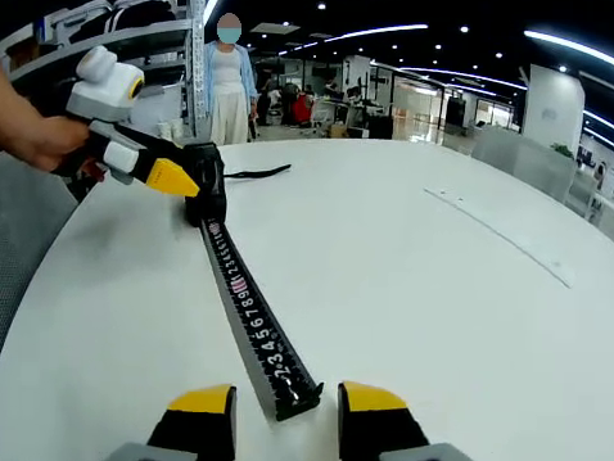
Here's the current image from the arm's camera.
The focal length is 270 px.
Q1. am i right that point (284, 442) is further from camera than point (280, 96)
Return JSON.
A1. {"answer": false}

Q2. Figure out whether point (401, 263) or the end hook at (297, 401) is nearer the camera. Return JSON.
A2. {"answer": "end hook at (297, 401)"}

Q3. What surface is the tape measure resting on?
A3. A white tabletop

Q4. Need depth of point (145, 352) from the camera. [inches] A rough figure will do. Return JSON.
A4. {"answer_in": 6}

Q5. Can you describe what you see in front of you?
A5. A black tape measure is pulled out across a white table towards my gripper, with another yellow-tipped gripper at its case on the left and a person standing in the large room behind.

Q6. What distance is point (352, 171) from the camera at? [inches] A rough figure will do. Return JSON.
A6. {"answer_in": 20}

